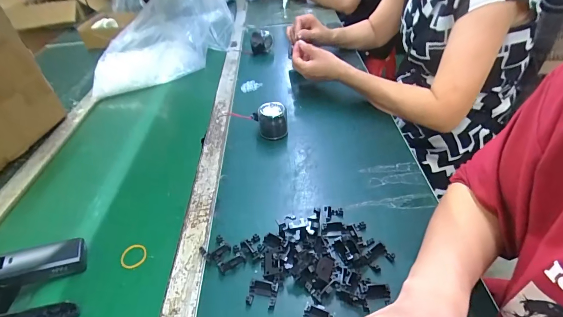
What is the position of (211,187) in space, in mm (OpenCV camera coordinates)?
(-117, 49, 519)

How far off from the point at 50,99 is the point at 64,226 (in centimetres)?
33.3

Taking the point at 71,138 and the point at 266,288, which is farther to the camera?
the point at 71,138

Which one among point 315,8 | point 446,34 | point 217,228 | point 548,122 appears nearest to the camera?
point 548,122

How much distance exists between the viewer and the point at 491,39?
21.22 inches

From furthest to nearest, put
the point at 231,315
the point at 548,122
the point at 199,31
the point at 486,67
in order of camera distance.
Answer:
the point at 199,31 > the point at 486,67 > the point at 231,315 > the point at 548,122

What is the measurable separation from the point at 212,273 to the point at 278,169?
0.22m

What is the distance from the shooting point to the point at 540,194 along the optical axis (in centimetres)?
27.3

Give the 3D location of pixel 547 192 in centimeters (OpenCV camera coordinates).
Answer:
(22.6, 2.9, 26.3)

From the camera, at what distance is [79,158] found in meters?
0.61

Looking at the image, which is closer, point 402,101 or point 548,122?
point 548,122

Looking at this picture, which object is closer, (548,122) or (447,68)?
(548,122)

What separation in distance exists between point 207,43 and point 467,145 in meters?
0.75

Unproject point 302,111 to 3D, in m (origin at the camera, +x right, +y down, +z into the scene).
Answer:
(0.047, -0.106, 0.696)

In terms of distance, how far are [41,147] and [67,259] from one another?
1.166 feet

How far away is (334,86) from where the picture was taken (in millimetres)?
725

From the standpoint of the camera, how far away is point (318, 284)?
0.38 meters

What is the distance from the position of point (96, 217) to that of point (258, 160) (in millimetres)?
280

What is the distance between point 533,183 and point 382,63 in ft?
4.72

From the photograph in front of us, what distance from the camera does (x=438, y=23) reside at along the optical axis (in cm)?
64.2

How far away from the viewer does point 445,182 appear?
80.1cm

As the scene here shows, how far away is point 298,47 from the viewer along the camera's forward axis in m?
0.72

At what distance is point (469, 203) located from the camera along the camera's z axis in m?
0.39
